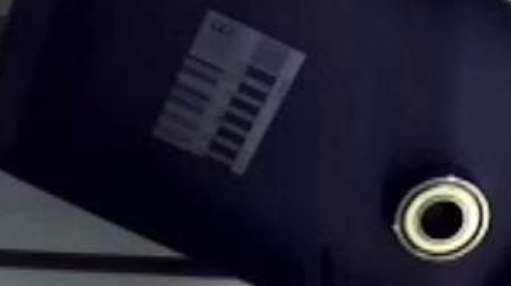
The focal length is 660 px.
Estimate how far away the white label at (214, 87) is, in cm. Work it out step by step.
True span ~ 3.6 cm
Edges: (180, 71), (273, 116)
Apparent span = sqrt((273 - 180)**2 + (116 - 71)**2) = 103 px
Depth = focal length * true span / apparent span = 660 * 3.6 / 103 = 23.1 cm
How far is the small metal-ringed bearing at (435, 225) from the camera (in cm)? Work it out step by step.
True span ~ 3.4 cm
Edges: (410, 251), (475, 186)
Apparent span = sqrt((475 - 410)**2 + (251 - 186)**2) = 92 px
Depth = focal length * true span / apparent span = 660 * 3.4 / 92 = 24.4 cm
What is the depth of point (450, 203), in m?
0.24
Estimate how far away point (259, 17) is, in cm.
20.8
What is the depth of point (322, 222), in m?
0.24
